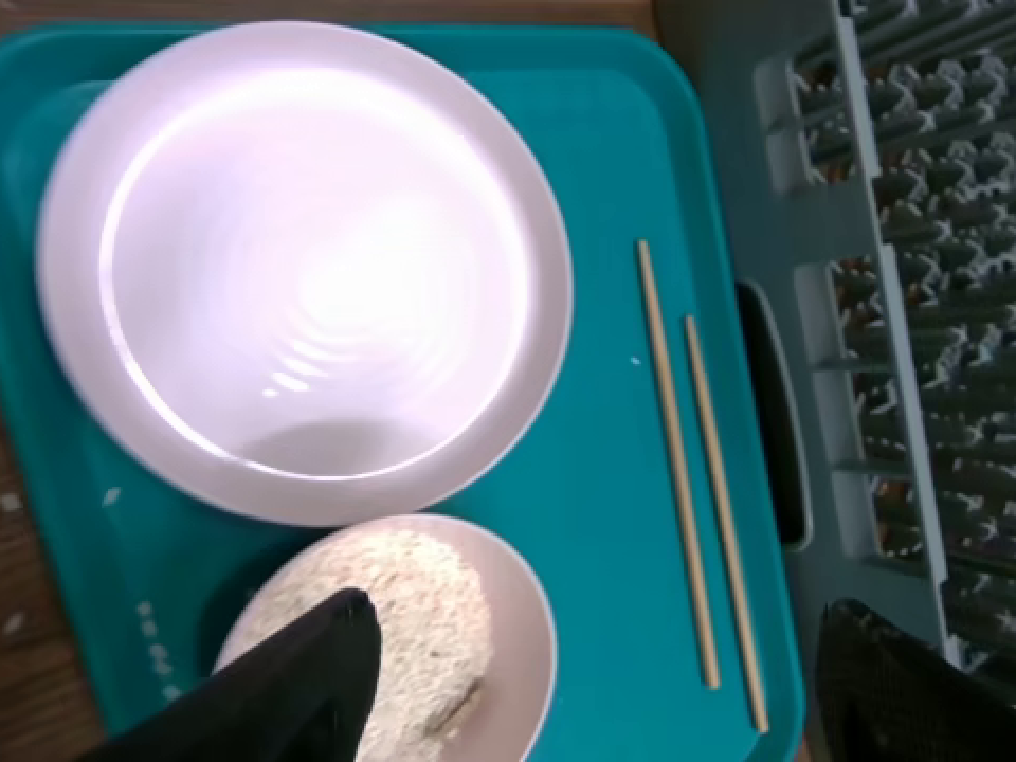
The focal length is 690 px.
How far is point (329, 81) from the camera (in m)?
0.259
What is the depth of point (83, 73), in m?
0.227
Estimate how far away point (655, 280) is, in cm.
35.0
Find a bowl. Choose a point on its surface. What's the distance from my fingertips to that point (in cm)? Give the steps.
Where the fingertips would meet: at (594, 627), depth ≈ 9.5 cm
Bowl: at (305, 263), depth ≈ 26.4 cm
Ahead = object depth − fingertip depth = 26.4 − 9.5 = 16.9 cm
Right of the fingertips ≈ -11.3 cm
Down from the fingertips ≈ -8.0 cm
Straight-line distance = √(ahead² + right² + down²) = √(16.9² + (-11.3)² + (-8.0)²) = 21.8 cm
